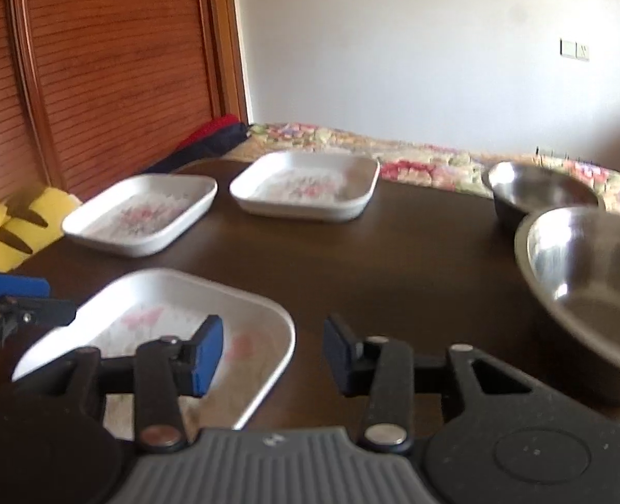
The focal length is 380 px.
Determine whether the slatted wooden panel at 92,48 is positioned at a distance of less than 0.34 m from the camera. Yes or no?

no

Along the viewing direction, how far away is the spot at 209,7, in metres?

about 1.101 m

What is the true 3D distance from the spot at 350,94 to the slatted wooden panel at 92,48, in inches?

about 60.6 in

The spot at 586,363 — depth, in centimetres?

about 18.6 cm

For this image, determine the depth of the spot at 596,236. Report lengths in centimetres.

about 23.6 cm

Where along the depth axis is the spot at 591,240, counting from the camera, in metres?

about 0.237 m

